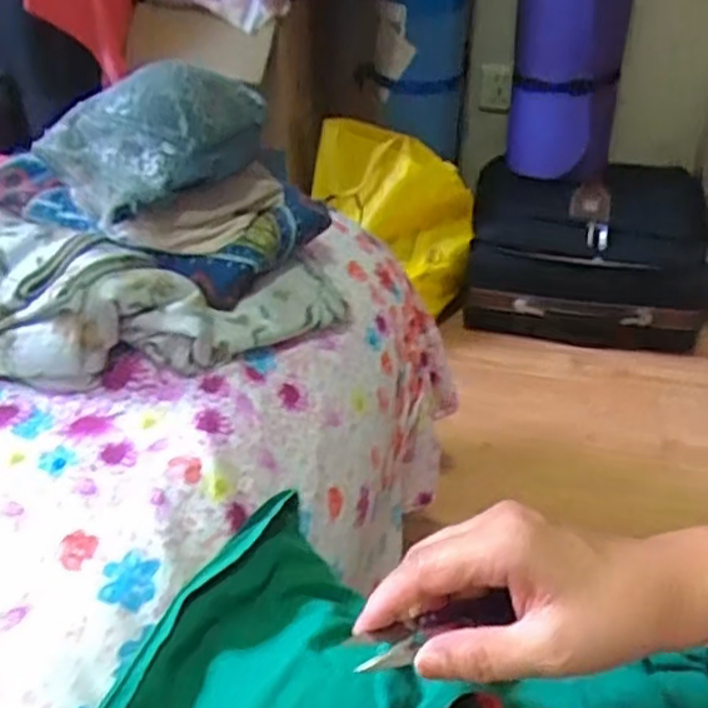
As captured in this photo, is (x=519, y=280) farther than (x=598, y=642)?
Yes

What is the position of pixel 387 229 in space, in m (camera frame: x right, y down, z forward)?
(0.065, -0.246, 1.465)

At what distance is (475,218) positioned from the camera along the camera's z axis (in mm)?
1415

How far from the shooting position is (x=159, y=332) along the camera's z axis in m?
0.568

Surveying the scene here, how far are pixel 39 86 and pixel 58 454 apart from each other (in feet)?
3.324

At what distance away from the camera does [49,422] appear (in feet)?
1.772

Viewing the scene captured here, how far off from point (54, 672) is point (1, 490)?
13.7cm

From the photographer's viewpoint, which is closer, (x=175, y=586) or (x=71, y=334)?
(x=175, y=586)

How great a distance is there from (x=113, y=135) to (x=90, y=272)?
12.5 cm

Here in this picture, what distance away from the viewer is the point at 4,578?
1.436 ft

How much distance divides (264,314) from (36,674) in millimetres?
321

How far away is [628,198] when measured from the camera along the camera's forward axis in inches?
56.16

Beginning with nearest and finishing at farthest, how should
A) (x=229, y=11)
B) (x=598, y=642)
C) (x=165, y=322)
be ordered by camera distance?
(x=598, y=642) < (x=165, y=322) < (x=229, y=11)

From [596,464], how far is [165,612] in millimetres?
887

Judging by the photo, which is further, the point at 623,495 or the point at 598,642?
the point at 623,495

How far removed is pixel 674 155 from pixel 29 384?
1651 millimetres

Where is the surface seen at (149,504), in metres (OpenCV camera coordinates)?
(-0.133, 0.098, 0.484)

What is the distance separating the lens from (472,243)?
141.3cm

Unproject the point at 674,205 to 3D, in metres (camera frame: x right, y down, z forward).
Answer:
(0.612, -0.283, 1.414)

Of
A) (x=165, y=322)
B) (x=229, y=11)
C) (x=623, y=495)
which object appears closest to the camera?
(x=165, y=322)

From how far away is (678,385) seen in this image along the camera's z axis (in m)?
1.328

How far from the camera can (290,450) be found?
22.80 inches

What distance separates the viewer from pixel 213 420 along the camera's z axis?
0.550 metres
